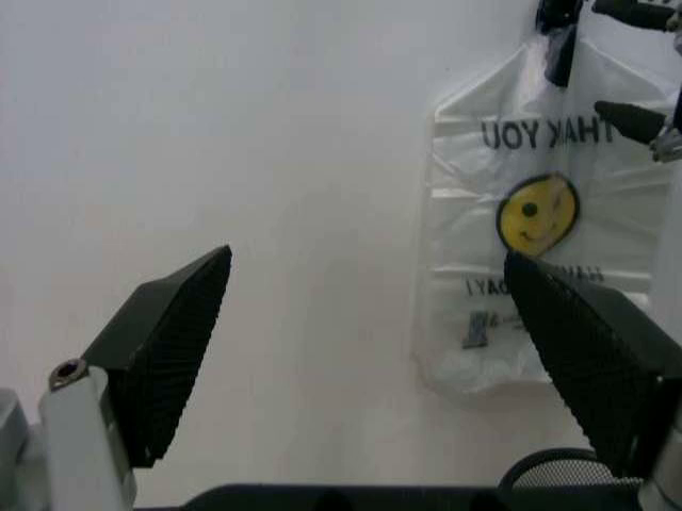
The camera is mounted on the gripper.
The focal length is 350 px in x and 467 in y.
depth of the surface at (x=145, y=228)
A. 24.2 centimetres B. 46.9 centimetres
B.

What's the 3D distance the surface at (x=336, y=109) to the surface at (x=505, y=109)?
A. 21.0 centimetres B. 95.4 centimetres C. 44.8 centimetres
A.

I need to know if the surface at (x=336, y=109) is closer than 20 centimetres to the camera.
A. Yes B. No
B.

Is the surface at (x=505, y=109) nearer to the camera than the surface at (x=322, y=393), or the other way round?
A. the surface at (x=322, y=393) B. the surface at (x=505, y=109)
B.

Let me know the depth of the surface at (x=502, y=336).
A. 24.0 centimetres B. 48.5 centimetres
B.

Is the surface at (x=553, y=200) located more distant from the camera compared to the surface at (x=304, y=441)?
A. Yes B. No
B.

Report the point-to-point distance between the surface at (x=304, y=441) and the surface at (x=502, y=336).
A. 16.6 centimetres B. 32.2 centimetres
B.

